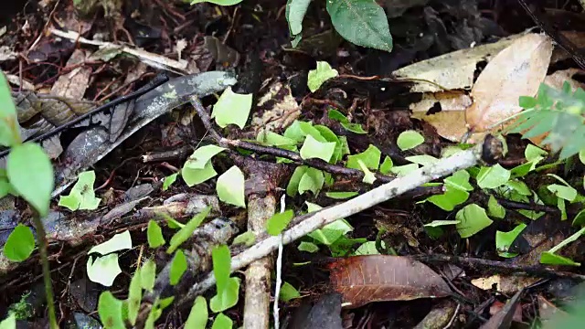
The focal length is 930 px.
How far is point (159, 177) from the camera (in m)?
0.411
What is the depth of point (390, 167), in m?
0.394
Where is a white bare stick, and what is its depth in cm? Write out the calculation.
Location: (346, 210)
Opposite edges: (179, 301), (481, 147)
Span in the image = √((481 − 179)² + (301 − 147)²) = 339 px
Physical span ≈ 12.8 cm
Depth = focal length × physical span / span in the image = 930 × 12.8 / 339 = 35.1 cm
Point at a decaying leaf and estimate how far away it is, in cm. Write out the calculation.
Location: (452, 68)
Opposite edges: (396, 77), (521, 36)
Span in the image = √((521 − 396)² + (77 − 36)²) = 132 px
Physical span ≈ 6.3 cm
Depth = focal length × physical span / span in the image = 930 × 6.3 / 132 = 44.4 cm
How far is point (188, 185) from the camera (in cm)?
39.1
